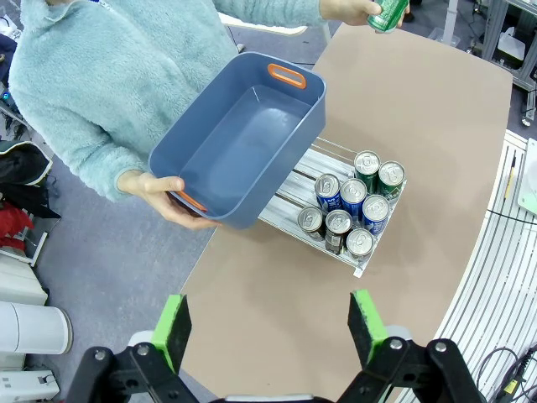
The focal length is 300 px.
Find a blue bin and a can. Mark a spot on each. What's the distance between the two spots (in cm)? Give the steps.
Blue bin: pixel (243, 134), depth ≈ 60.4 cm
Can: pixel (375, 207), depth ≈ 54.0 cm
Gap across the image ≈ 29.1 cm
Depth gap = 60.4 - 54.0 = 6.4 cm
Straight-line distance = √(gap across the image² + depth gap²) = √(29.1² + 6.4²) = 29.8 cm
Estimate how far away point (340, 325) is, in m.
0.624
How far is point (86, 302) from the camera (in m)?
1.901
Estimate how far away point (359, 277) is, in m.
0.642
